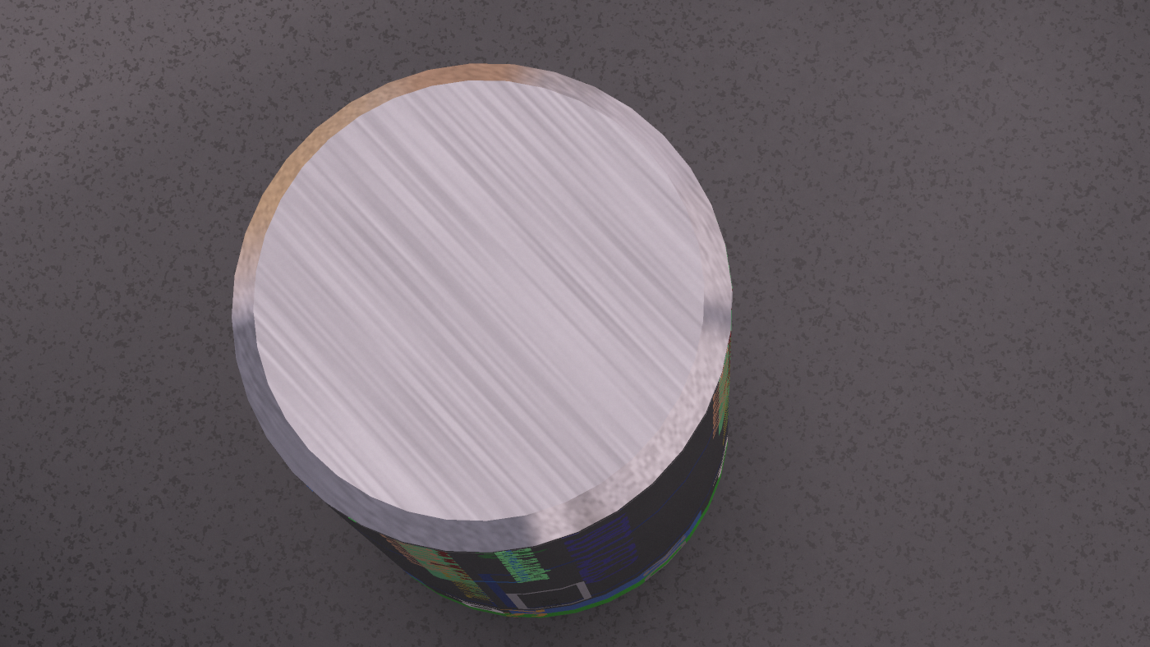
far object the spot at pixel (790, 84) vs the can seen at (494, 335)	The spot at pixel (790, 84)
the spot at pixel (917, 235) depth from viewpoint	447mm
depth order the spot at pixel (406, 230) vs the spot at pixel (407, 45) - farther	The spot at pixel (407, 45)
